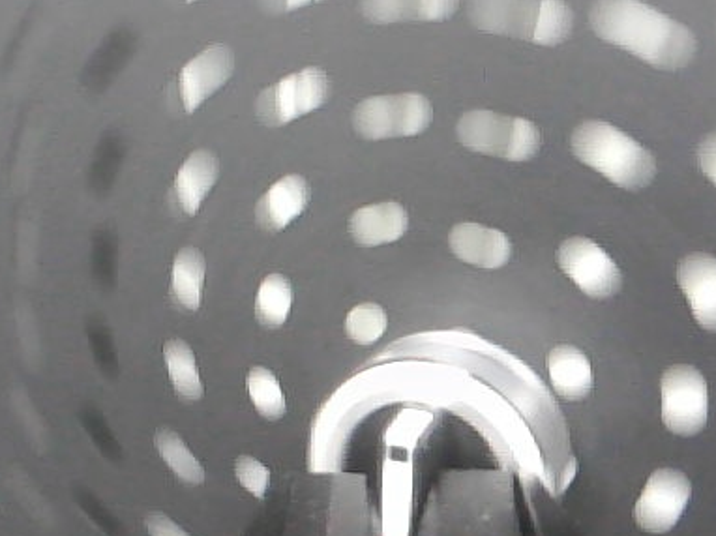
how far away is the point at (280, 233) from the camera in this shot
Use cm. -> roughly 14.2 centimeters
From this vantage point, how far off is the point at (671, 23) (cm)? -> roughly 11.3 centimeters
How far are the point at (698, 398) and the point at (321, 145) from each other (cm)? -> roughly 6.4 centimeters
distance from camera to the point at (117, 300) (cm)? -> roughly 15.4 centimeters
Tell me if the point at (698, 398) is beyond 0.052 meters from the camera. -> yep
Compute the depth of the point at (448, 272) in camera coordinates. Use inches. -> roughly 5.4 inches
